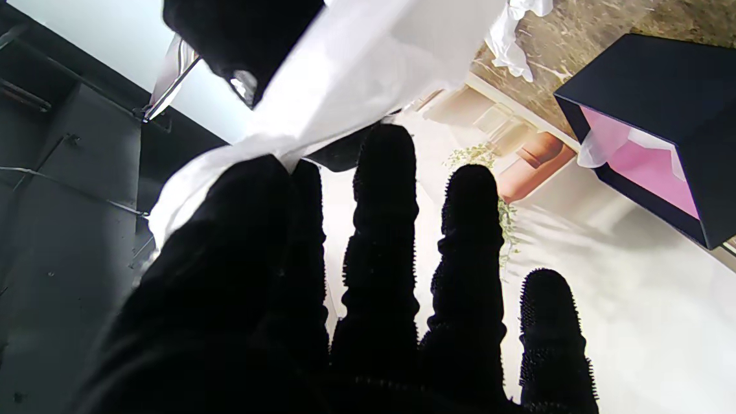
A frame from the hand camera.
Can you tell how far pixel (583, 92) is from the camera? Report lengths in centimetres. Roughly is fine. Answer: Looks like 30 cm.
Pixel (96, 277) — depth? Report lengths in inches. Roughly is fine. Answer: Somewhere near 102 in.
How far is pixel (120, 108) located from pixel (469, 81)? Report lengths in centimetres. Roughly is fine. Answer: Roughly 425 cm.
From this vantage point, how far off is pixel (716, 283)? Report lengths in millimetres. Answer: Roughly 483 mm.
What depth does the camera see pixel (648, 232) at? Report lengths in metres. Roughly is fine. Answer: Pixel (648, 232) sits about 0.55 m away.
